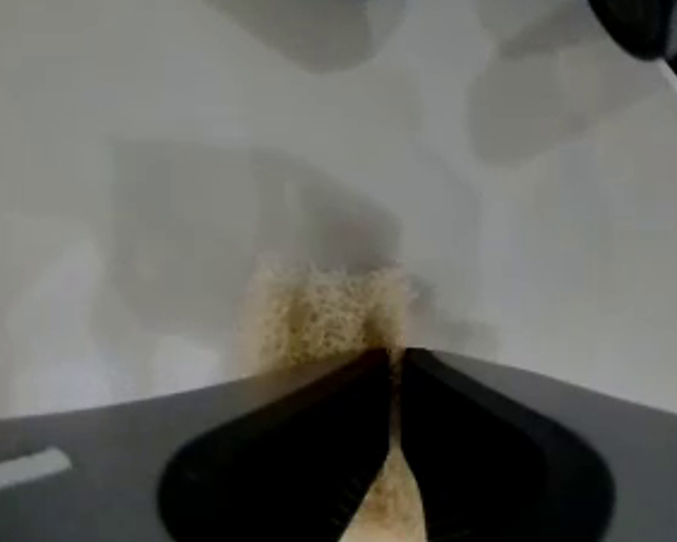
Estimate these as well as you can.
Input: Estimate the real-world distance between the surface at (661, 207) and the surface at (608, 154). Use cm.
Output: around 2.1 centimeters
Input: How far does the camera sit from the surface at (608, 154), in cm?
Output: around 7.5 centimeters
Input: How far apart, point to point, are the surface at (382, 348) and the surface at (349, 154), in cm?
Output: around 6.3 centimeters
